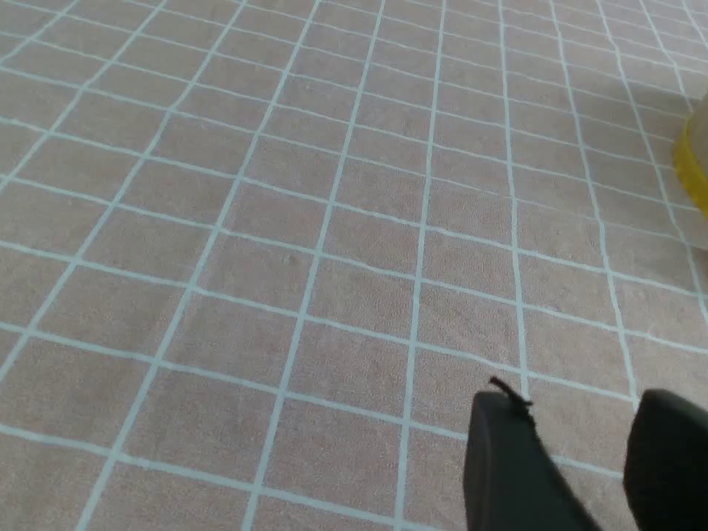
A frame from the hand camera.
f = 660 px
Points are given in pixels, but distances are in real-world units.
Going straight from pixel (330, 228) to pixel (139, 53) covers 178 mm.
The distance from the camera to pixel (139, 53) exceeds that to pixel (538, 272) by 60 mm.
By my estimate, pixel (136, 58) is 395 mm from the camera.
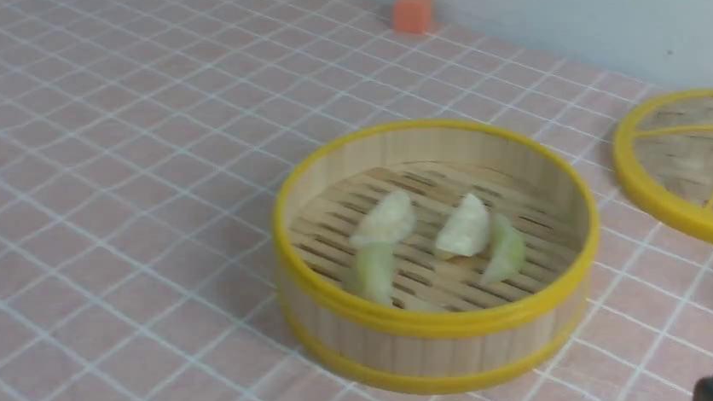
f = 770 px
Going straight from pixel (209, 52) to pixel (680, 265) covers 541 mm.
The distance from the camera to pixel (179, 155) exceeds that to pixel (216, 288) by 141 mm.
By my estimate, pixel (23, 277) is 587 mm from the camera.
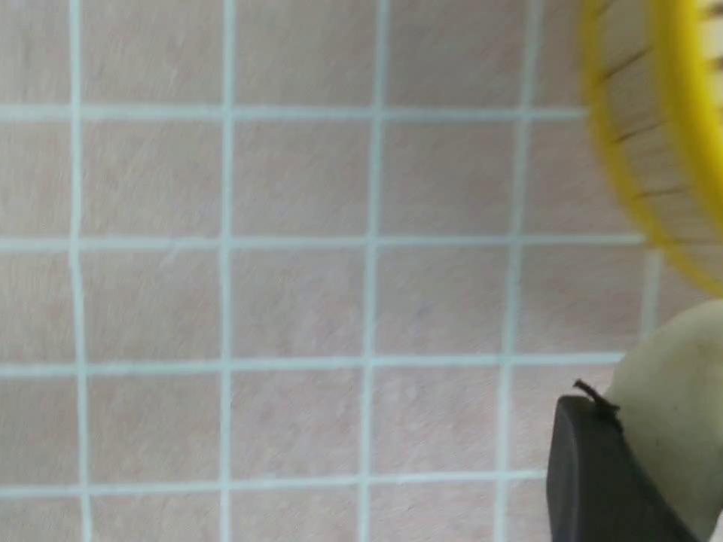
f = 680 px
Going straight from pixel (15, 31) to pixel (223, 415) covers 143 mm.
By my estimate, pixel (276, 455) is 238 mm from the camera.
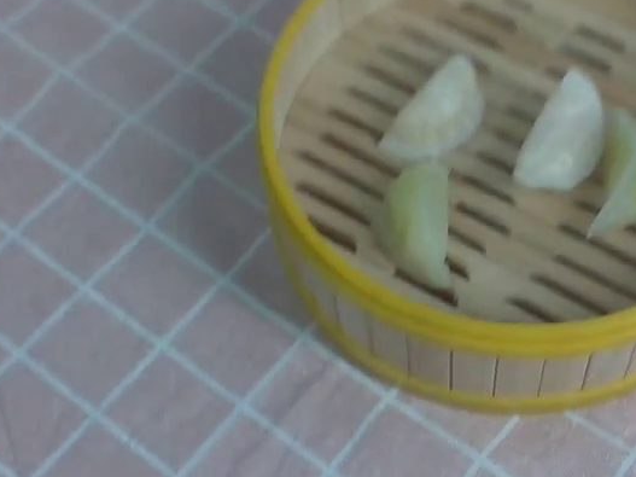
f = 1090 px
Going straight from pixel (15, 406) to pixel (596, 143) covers 270 mm.
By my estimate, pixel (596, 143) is 445 mm from the camera.
